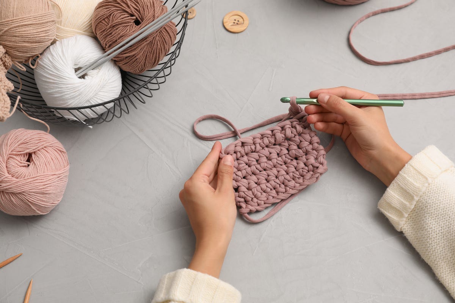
**How do the spot at pixel (310, 80) and the skein of yarn at (72, 86) compare, which is closer to the camera?**
skein of yarn at (72, 86)

**which one closer to camera, the spot at pixel (440, 232) or the spot at pixel (237, 74)?**
spot at pixel (440, 232)

**Camera distance of the spot at pixel (298, 233) (centimeters)? Leave out the unit.**
59.2

**Q: distance between the spot at pixel (298, 233) and the skein of yarn at (72, 86) (centimeters)? Leave out the unit.**
32.0

